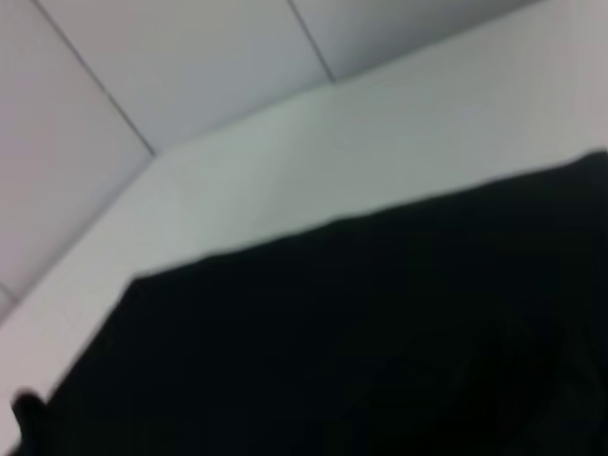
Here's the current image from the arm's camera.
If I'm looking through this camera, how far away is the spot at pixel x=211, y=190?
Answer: 33.3 inches
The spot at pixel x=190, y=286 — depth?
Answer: 25.0 inches
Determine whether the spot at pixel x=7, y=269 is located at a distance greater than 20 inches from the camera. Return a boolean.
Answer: true
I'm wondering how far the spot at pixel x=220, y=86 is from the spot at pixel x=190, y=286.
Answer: 18.9 inches
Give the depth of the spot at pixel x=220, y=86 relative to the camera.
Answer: 39.8 inches
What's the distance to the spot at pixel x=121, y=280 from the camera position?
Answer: 29.5 inches
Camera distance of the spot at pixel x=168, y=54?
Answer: 39.1 inches
